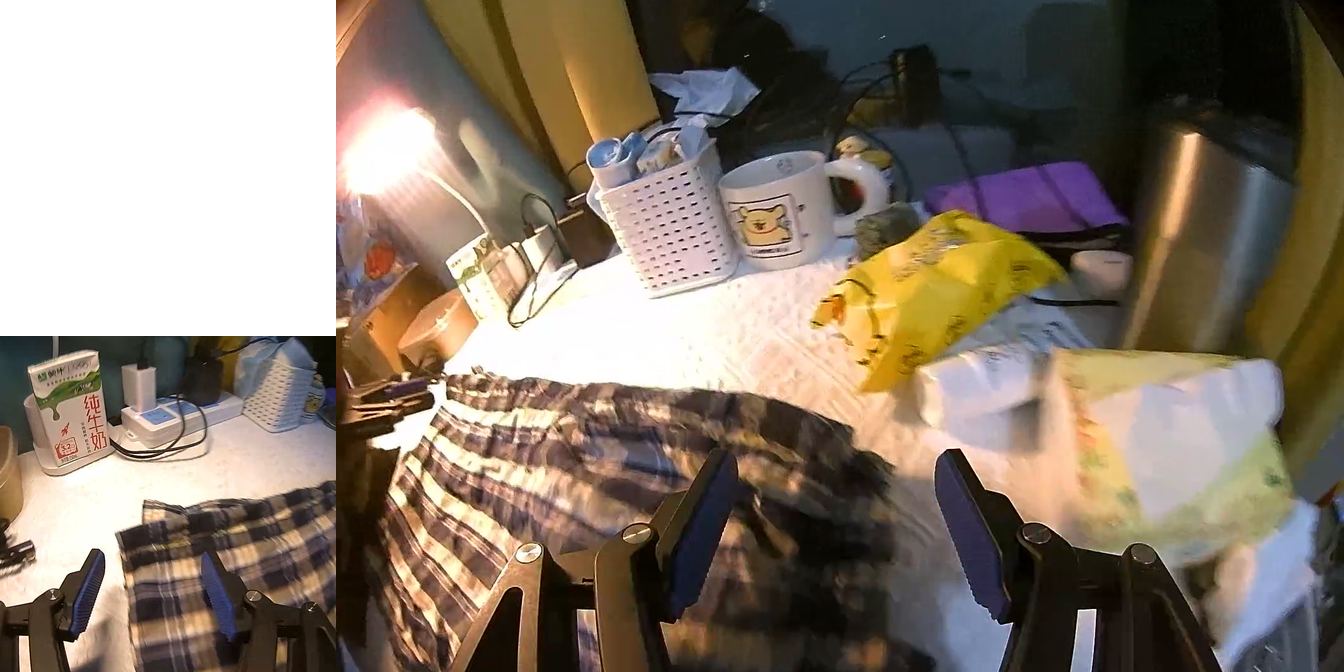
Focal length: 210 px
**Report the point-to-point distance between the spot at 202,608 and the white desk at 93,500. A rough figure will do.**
13 centimeters

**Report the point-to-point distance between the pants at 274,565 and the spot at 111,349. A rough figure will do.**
27 centimeters

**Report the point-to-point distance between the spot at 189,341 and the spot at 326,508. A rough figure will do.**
25 centimeters

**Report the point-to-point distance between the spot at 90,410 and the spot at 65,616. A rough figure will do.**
18 centimeters

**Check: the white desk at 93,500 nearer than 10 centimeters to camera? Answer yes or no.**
no

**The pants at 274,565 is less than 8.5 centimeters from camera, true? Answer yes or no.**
no

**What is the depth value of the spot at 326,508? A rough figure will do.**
17 centimeters

